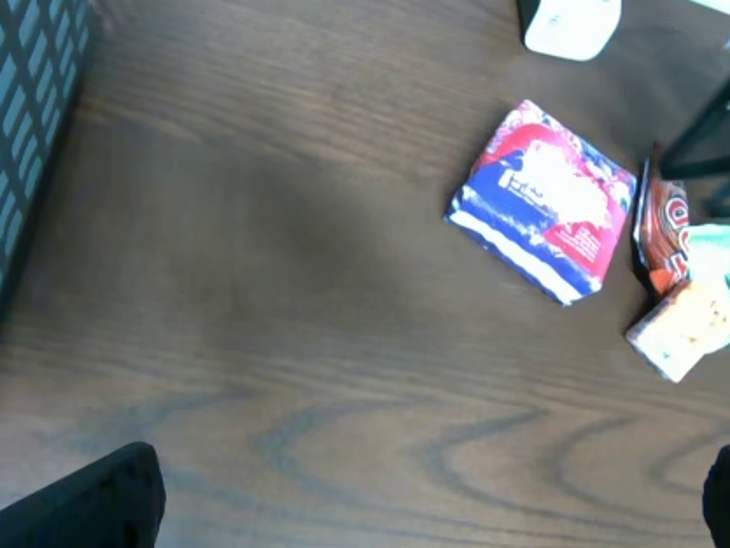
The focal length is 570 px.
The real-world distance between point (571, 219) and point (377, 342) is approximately 7 inches.
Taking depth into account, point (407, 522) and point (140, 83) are 15 inches apart.
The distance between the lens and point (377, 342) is 17 inches.
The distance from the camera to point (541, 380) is 17 inches.
